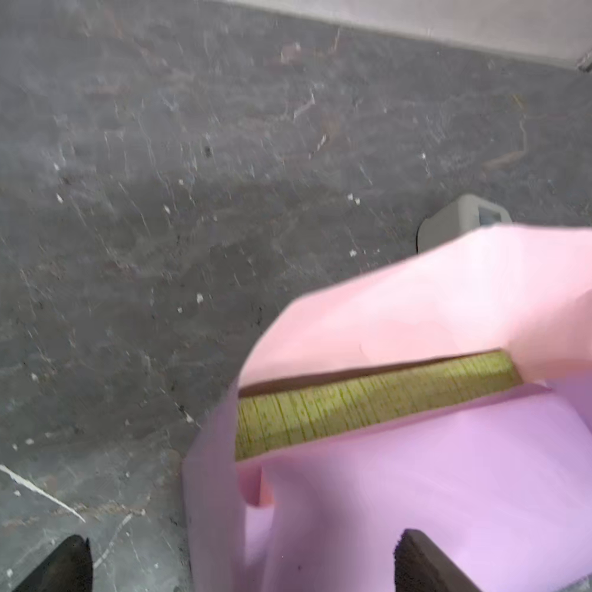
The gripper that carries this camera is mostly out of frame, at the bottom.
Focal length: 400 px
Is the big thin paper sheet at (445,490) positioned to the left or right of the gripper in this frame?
right
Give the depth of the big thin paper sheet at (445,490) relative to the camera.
11.8 cm
